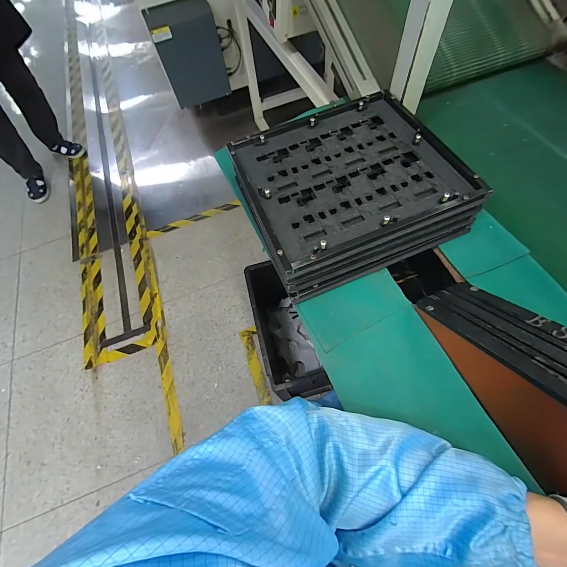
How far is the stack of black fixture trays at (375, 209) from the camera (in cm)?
45.1
